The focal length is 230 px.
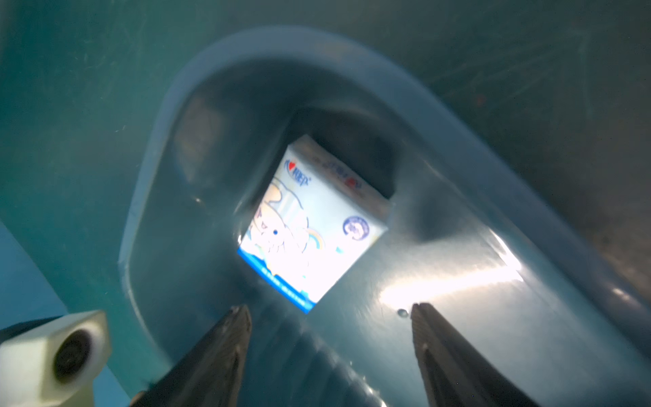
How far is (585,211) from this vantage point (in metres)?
0.086

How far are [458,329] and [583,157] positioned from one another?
9.0 cm

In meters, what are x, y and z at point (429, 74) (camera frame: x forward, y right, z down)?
(0.091, 0.042, -0.046)

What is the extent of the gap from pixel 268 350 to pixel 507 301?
5.28 inches

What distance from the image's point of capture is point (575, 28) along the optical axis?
7.3cm

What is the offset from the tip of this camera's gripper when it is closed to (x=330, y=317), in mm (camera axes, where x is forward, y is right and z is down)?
(57, -1, 23)

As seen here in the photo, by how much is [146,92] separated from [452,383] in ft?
0.713

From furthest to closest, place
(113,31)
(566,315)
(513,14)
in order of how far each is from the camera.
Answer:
1. (113,31)
2. (566,315)
3. (513,14)

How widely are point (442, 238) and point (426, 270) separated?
0.019 meters

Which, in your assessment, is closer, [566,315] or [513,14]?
[513,14]

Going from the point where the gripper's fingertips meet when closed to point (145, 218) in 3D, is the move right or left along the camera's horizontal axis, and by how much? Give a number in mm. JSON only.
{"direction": "left", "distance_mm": 86}

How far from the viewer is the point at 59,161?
22.6 cm

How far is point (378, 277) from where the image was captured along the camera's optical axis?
0.129 meters

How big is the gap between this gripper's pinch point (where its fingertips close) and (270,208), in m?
0.057

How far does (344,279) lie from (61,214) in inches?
13.43

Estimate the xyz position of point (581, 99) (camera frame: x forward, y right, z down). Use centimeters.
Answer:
(7.7, 8.8, -3.1)

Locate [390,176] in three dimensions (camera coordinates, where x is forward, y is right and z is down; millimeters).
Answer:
(109, 32, -10)

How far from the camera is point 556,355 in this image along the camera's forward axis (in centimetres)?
10.7

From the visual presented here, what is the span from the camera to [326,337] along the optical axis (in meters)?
0.159

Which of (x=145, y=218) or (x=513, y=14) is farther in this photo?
(x=145, y=218)

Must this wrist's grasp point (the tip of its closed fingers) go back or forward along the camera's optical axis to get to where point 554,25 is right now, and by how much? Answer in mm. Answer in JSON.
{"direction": "back", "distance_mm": 20}

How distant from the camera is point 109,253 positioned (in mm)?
248

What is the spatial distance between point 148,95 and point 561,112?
22.0 centimetres

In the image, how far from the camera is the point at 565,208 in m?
0.089

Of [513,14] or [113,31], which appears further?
[113,31]

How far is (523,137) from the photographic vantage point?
8.6cm

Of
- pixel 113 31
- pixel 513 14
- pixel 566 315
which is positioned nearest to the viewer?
pixel 513 14
